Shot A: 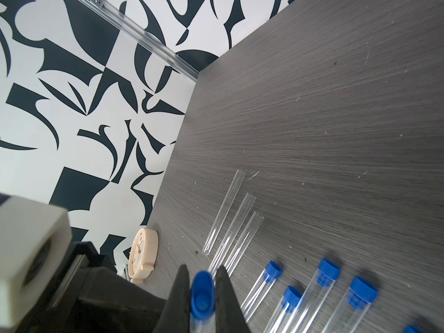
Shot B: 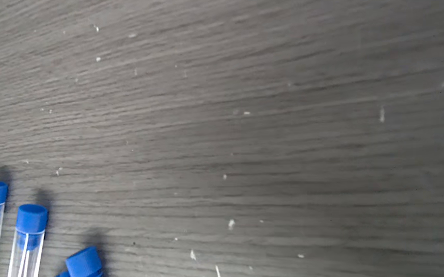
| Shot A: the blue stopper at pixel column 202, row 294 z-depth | 0.071 meters |
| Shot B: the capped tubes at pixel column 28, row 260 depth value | 0.180 meters |
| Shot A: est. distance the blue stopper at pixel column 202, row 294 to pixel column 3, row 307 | 0.066 meters |
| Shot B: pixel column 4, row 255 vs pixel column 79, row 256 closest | Pixel column 79, row 256 |
